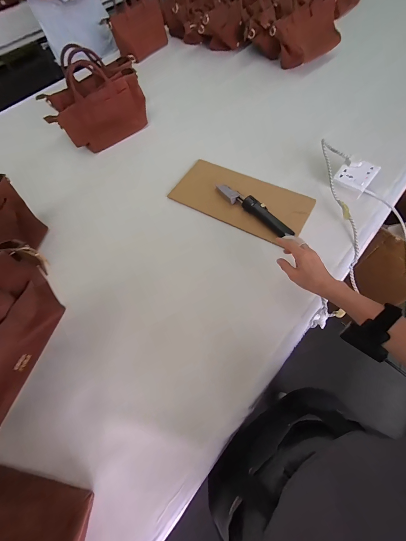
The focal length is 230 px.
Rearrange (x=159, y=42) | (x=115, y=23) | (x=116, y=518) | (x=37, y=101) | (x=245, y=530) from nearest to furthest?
(x=245, y=530)
(x=116, y=518)
(x=37, y=101)
(x=115, y=23)
(x=159, y=42)

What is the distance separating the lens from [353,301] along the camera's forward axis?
0.379 m

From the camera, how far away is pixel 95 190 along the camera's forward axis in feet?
3.111

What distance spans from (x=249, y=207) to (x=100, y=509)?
2.286ft

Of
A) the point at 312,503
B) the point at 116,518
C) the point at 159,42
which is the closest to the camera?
the point at 312,503

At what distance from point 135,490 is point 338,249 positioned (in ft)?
2.219

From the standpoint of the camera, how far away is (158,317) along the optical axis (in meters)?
0.512

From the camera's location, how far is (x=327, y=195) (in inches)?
25.21

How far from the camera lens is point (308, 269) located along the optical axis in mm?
422

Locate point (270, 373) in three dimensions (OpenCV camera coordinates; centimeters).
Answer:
(14.1, 21.6, 48.8)

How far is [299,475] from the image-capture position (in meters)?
0.288

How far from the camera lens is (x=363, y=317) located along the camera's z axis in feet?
1.216

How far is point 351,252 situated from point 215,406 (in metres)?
0.494

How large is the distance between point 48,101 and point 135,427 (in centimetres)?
102.8

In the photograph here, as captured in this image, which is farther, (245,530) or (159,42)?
(159,42)

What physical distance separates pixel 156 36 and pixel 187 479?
1761mm

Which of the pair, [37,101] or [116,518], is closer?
[116,518]

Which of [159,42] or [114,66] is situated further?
[159,42]

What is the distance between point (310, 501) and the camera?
27.4cm

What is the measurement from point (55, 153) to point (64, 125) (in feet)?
0.331

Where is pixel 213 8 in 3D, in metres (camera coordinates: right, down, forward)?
(0.054, -1.340, 1.201)

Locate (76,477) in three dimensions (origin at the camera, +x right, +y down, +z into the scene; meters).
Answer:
(-0.230, 0.377, 0.426)

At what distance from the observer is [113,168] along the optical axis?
94.9 cm
